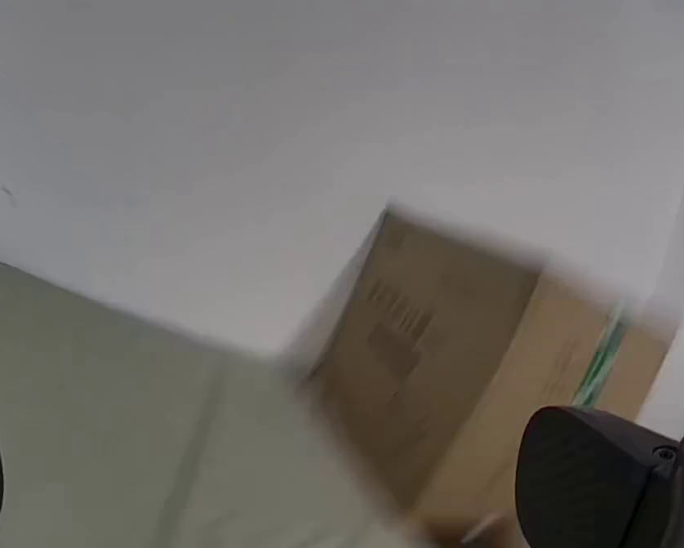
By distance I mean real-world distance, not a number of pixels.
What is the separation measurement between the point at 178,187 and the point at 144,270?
223 millimetres

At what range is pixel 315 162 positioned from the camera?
1149 millimetres

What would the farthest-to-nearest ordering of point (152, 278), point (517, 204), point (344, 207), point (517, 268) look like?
point (517, 204) → point (344, 207) → point (152, 278) → point (517, 268)

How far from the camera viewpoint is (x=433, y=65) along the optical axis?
1.189m

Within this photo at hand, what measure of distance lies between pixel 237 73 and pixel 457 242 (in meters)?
0.637

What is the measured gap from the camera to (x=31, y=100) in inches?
33.22

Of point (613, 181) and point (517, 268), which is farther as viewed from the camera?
point (613, 181)

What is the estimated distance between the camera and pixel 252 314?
3.948 ft

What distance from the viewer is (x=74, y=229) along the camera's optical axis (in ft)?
3.178

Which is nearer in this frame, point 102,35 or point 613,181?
point 102,35

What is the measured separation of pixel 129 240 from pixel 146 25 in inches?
20.47

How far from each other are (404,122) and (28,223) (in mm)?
1005

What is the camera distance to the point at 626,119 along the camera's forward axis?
1562 mm

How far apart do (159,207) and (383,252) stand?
553 millimetres

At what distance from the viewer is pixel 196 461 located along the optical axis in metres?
0.687

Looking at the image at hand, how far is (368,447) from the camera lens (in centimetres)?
89.2

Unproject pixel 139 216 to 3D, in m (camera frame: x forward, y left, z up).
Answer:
(1.020, 0.476, 0.128)

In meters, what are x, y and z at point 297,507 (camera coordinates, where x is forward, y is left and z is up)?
(0.716, 0.059, -0.389)

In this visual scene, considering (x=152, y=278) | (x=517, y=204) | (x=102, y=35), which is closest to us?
(x=102, y=35)

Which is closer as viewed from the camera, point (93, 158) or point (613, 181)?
point (93, 158)

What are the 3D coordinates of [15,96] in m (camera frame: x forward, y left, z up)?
(0.825, 0.745, 0.391)

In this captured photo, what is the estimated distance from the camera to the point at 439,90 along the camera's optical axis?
121.8 centimetres

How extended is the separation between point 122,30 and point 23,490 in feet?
3.135
